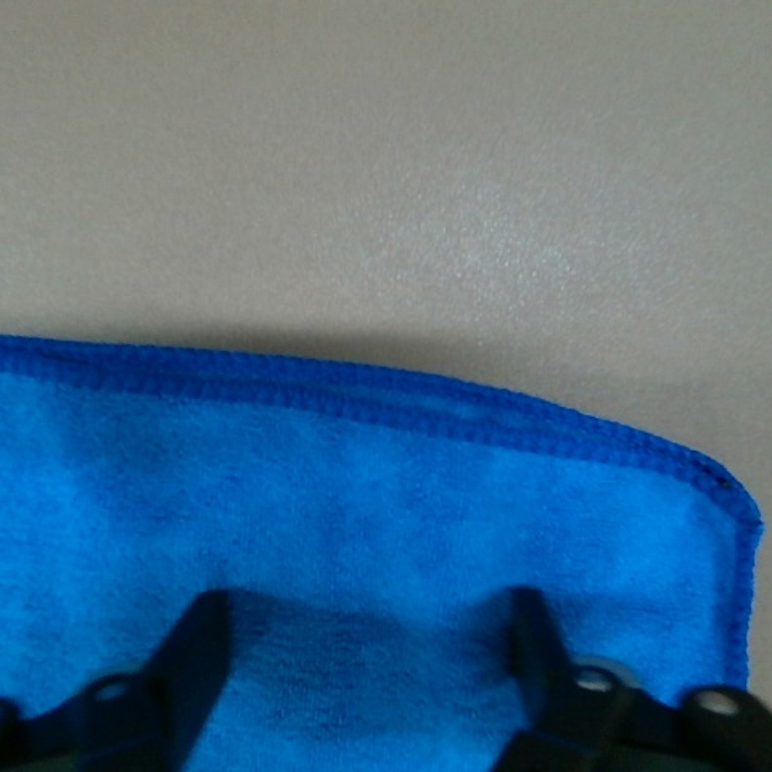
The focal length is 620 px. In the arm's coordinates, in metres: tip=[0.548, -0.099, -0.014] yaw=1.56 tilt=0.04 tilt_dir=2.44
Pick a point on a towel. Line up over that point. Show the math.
Towel: pixel (82, 486)
Going straight down, the gripper lands at: (369, 615)
Error right in the image ≈ -0.064 m
Error up in the image ≈ 0.039 m
Image right, in the arm's axes = (cos(yaw), sin(yaw)) = (cos(1.56), sin(1.56)) = (0.011, 1.000)
Image up, in the arm's axes = (-sin(yaw), cos(yaw)) = (-1.000, 0.011)
Move = error right · image right + error up · image up = -0.064 · (0.011, 1.000) + 0.039 · (-1.000, 0.011) = (-0.040, -0.064) m
New position = tip + move = (0.548, -0.099) + (-0.040, -0.064) = (0.508, -0.163) m
Length of the move = √((-0.040)² + (-0.064)²) = 0.075 m
Already lined up (within 0.02 m)? 0.075 ≥ 0.02, so no
